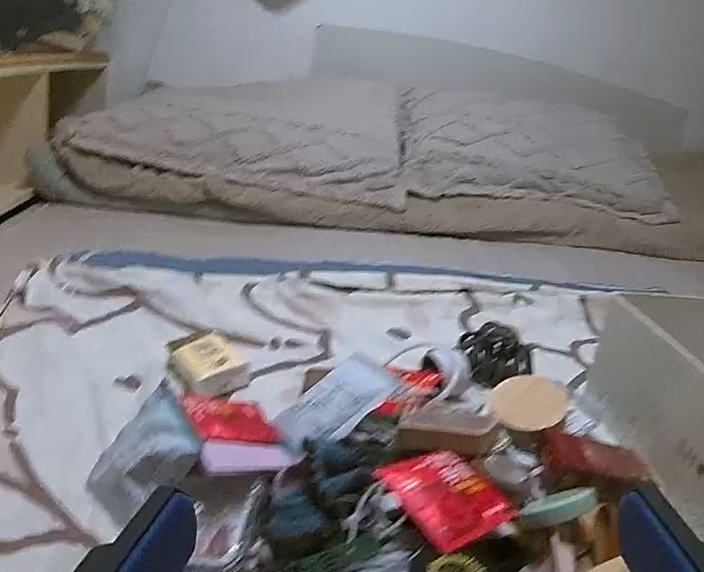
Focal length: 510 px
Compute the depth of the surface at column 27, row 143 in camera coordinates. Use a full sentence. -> The surface at column 27, row 143 lies at roughly 89.8 cm from the camera.
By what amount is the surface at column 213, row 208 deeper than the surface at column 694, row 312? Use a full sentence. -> The additional distance from the camera to the surface at column 213, row 208, beyond the surface at column 694, row 312, is 47.5 cm.
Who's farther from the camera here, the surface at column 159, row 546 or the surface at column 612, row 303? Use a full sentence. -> For the surface at column 159, row 546 versus the surface at column 612, row 303, the deeper object is the surface at column 612, row 303.
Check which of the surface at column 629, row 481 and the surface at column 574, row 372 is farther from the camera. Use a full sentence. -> When the surface at column 629, row 481 and the surface at column 574, row 372 are compared by camera distance, the farther is the surface at column 574, row 372.
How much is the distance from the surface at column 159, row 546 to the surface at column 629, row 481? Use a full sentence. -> Measured point to point, the surface at column 159, row 546 and the surface at column 629, row 481 are 32.5 cm apart.
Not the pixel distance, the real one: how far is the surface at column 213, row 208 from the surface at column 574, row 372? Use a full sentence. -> Going straight from the surface at column 213, row 208 to the surface at column 574, row 372 covers 68.8 cm.
